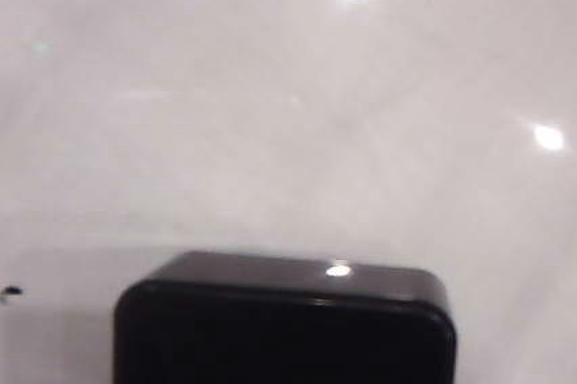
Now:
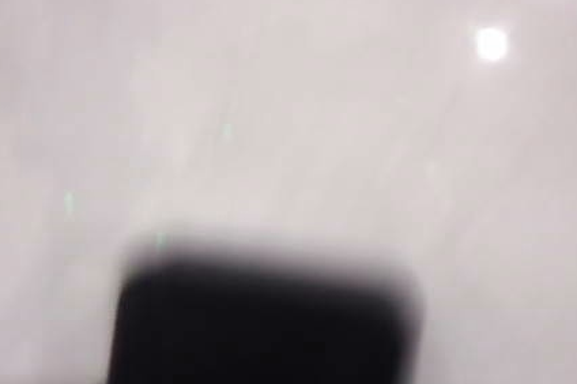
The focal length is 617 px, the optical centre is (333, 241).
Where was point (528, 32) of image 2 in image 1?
out of view
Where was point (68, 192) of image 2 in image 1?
out of view
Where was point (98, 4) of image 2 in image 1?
out of view
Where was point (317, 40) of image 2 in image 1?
out of view
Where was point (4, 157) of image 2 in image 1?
out of view
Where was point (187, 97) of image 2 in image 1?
out of view
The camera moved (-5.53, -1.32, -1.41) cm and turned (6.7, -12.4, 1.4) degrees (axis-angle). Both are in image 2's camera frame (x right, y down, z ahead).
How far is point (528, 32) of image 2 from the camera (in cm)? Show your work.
Same point in image 1: out of view, so can't triangulate
Estimated depth ~ 12.3 cm
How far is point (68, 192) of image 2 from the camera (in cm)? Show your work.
Same point in image 1: out of view, so can't triangulate
Estimated depth ~ 13.7 cm
